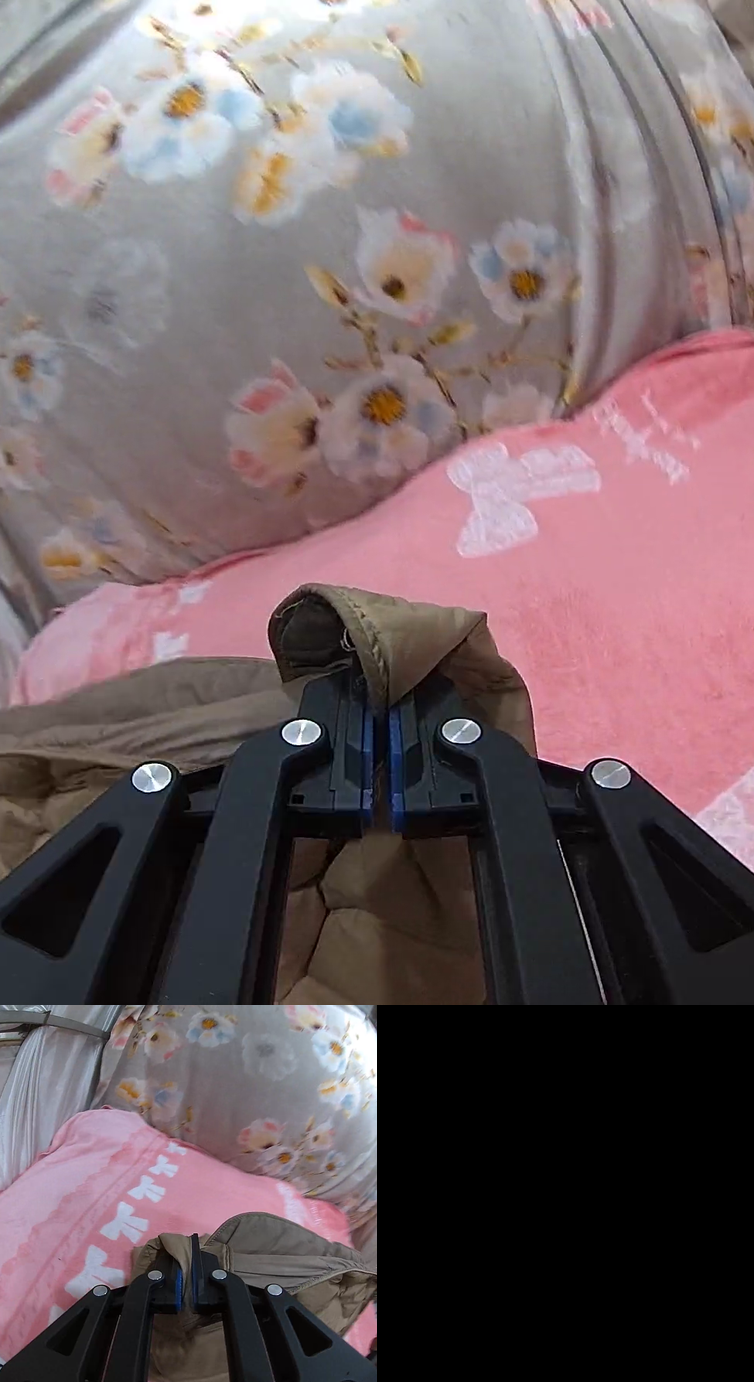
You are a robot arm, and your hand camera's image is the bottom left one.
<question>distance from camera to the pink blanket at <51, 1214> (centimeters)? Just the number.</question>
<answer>31.6</answer>
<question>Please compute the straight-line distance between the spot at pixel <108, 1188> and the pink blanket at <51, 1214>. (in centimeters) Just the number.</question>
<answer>18.0</answer>
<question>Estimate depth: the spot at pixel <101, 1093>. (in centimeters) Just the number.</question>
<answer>58.3</answer>
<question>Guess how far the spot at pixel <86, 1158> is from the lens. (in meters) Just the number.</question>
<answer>0.502</answer>
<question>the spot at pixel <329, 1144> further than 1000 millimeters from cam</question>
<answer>No.</answer>
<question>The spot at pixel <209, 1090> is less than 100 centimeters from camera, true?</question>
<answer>Yes.</answer>
